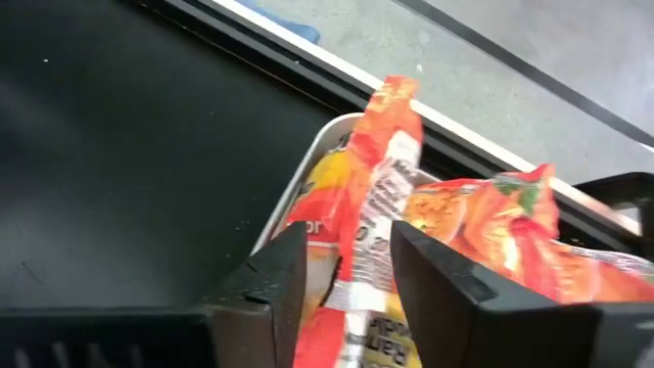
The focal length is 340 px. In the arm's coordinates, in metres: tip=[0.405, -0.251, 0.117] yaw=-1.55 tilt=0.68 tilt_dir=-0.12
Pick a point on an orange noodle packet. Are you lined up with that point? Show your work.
Orange noodle packet: at (377, 221)
Where the gripper would land if lowered straight down: (357, 238)
Offset right in the image ≈ 0.005 m
Offset up in the image ≈ 0.005 m
Image right, in the arm's axes = (cos(yaw), sin(yaw)) = (cos(-1.55), sin(-1.55)) = (0.021, -1.000)
Image up, in the arm's axes = (-sin(yaw), cos(yaw)) = (1.000, 0.021)
Move = offset right × image right + offset up × image up = 0.005 × (0.021, -1.000) + 0.005 × (1.000, 0.021) = (0.005, -0.005) m
Goal = tip + move = (0.405, -0.251) + (0.005, -0.005) = (0.410, -0.256) m
Length of the move = √(0.005² + (-0.005)²) = 0.007 m
Lined up (within 0.02 m)? 0.007 < 0.02, so yes
